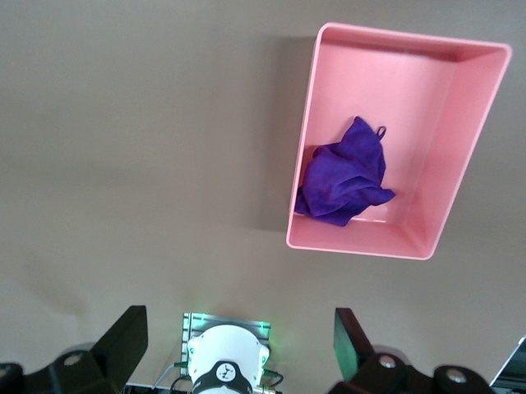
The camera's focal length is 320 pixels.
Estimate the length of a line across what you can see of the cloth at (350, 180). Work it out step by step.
True size ≈ 17.8 cm
Edge pixels: (334, 224), (371, 128)
Apparent size = √((371 - 334)² + (224 - 128)²) = 103 px
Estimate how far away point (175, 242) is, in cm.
62.5
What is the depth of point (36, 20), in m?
0.466
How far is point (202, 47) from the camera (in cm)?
47.8
